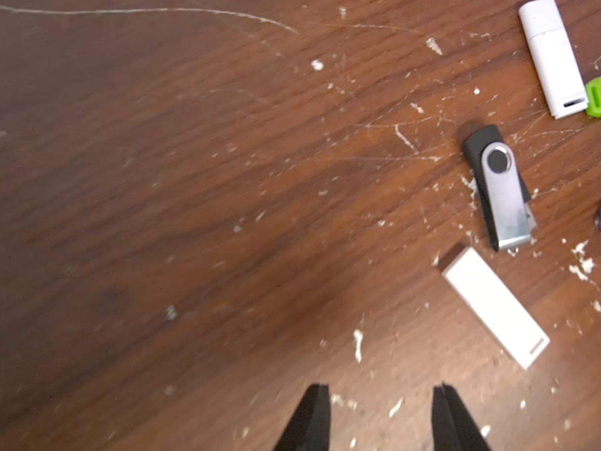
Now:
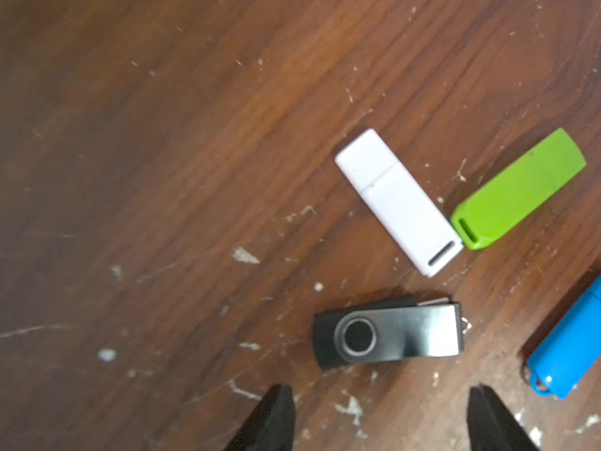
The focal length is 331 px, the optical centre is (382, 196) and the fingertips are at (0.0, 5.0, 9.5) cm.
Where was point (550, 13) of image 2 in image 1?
out of view
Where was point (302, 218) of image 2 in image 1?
[480, 39]
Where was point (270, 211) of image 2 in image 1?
[460, 24]
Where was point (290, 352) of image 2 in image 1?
[442, 125]
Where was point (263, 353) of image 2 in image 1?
[424, 117]
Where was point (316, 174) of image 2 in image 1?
[500, 14]
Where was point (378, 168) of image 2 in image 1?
[549, 25]
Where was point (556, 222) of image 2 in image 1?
out of view
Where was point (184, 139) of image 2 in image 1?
out of view
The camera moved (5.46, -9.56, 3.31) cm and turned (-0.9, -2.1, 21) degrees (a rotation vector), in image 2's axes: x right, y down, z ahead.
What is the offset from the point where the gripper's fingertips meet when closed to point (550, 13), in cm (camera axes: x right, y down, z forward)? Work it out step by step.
In image 1: out of view, so can't triangulate
Estimated depth ≈ 14.7 cm
Right of the camera ≈ 7.5 cm
Down from the camera ≈ -7.7 cm
From the fingertips = (right, down, depth) − fingertips = (7.5, -7.7, 14.7) − (0.0, 5.0, 9.5) = (7.5, -12.7, 5.2) cm
Would the fingertips close on that exact spot? no
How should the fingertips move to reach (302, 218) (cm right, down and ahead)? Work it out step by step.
In image 1: (480, 39)
Lens distortion: small
With the camera's turn undone = (480, 39) rotated by (0.9, 2.1, -21) degrees = (429, 4)
Shift in y = 4 − 218 = -214 px
Pixels from centre = 4 − 196 = -192 px
Depth = (focal length × move down − pixels from centre × move ahead) ÷ shift = (331 × (-9.56) − (-192) × 3.31) ÷ (-214) = (-3164.36 − (-635.52)) ÷ (-214) = -2528.84 ÷ (-214) = 11.8 cm
Right of the camera = (x − centre x) × depth ÷ focal length = (302 − 382) × 11.8 ÷ 331 = -2.9 cm
Down from the camera = (y − centre y) × depth ÷ focal length = (218 − 196) × 11.8 ÷ 331 = 0.8 cm
From the fingertips = (right, down, depth) − fingertips = (-2.9, 0.8, 11.8) − (0.0, 5.0, 9.5) = (-2.9, -4.2, 2.3) cm
Would the fingertips close on that exact spot? no
